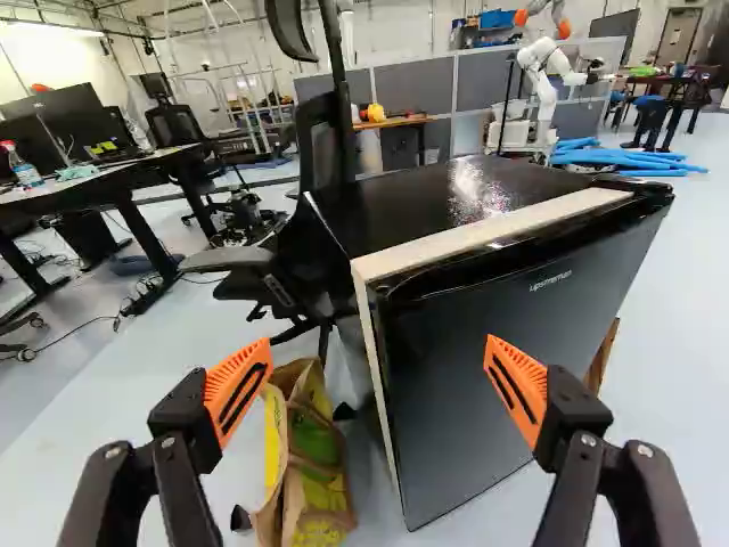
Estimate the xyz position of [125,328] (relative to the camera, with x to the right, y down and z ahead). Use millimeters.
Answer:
(-1465, 258, 1572)

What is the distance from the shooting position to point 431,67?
8.830ft

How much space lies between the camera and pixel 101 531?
0.249 feet

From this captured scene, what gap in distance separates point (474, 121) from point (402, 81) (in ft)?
2.976

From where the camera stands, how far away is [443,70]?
2709mm

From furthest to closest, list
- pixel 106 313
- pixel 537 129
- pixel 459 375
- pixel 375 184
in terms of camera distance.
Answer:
pixel 537 129, pixel 106 313, pixel 375 184, pixel 459 375

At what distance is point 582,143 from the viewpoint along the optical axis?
298.2cm

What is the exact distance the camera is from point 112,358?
138.5 cm

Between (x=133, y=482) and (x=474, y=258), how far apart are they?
0.298 metres

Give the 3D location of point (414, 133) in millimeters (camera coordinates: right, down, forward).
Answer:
(409, -1610, 2894)

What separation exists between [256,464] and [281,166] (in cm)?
485.6

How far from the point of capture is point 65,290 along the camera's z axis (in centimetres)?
208.3

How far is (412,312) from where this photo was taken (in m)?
0.279

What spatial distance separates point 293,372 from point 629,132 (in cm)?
543.3

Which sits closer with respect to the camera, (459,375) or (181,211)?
(459,375)

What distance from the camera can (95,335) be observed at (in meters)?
1.558

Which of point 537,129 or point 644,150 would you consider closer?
point 537,129

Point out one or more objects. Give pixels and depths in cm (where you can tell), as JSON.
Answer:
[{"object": "black office chair", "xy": [308, 245], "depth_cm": 79.9}, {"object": "pale strip", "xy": [490, 234], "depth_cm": 32.8}, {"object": "dark fridge door", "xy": [490, 389]}]
